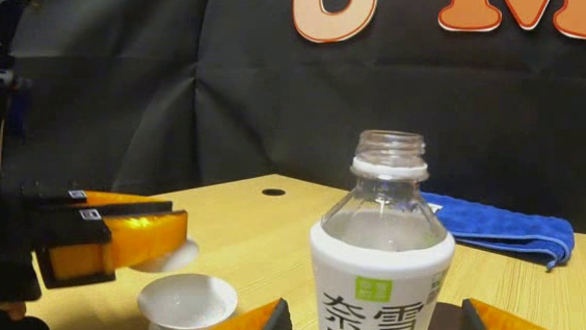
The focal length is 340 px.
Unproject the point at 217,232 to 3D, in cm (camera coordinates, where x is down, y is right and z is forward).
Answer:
(12.1, -12.5, 52.1)

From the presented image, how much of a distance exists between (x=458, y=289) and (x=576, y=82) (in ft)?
1.23

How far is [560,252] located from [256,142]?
72.8 centimetres

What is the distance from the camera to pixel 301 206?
2.055 ft

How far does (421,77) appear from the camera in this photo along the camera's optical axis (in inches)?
20.75

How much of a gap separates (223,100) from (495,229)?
76.9 centimetres

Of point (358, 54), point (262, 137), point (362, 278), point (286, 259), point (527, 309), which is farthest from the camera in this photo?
point (262, 137)

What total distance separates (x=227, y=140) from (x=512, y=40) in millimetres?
751

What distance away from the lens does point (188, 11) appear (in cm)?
90.1

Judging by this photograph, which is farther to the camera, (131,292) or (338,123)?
(338,123)

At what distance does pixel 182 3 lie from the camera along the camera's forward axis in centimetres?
87.7

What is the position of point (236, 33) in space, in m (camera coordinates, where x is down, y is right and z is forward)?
(-0.405, -0.175, 0.857)

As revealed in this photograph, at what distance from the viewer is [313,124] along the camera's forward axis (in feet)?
2.35

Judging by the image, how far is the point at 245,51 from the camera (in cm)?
83.8

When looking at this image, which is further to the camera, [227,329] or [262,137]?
[262,137]

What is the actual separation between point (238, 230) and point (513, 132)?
1.561 feet

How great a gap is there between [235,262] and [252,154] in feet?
1.61

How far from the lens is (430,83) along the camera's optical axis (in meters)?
0.52

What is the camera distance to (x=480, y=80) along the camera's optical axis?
1.481 ft

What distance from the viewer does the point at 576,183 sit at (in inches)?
14.65

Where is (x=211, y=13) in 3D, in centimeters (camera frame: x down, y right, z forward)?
(-52.9, -28.4, 93.4)

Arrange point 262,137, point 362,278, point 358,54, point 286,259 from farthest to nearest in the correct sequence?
1. point 262,137
2. point 358,54
3. point 286,259
4. point 362,278

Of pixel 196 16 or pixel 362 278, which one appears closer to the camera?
pixel 362 278
